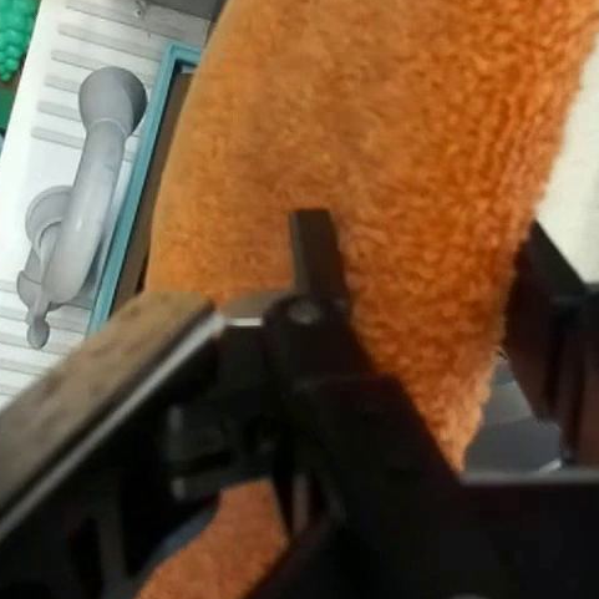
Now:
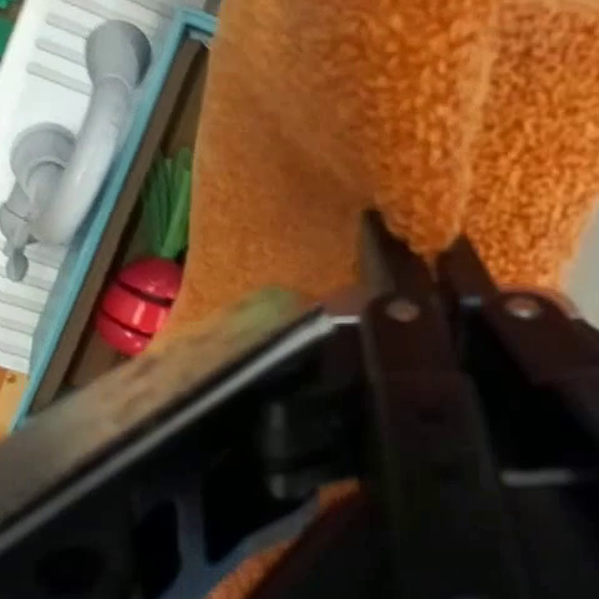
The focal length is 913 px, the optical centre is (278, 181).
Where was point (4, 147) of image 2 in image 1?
[18, 217]
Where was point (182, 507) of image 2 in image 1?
on the gripper
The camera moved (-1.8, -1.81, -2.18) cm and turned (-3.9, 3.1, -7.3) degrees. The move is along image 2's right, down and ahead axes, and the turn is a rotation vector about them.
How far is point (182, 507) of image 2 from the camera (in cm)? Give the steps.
In image 1: it moves with the camera, so can't triangulate
Estimated depth ~ 10.4 cm
